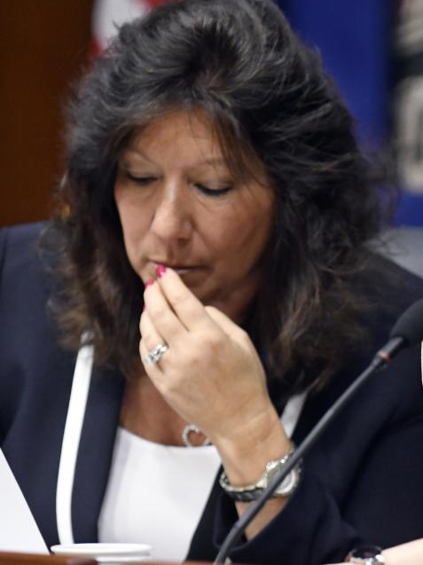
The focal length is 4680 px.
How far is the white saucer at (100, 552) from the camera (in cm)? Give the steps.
Opposite edges: (54, 553), (151, 553)
Physical span: about 6.8 cm
Span in pixels = 151 - 54 = 97 px
Depth = focal length * physical span / span in pixels = 4680 * 6.8 / 97 = 328.1 cm
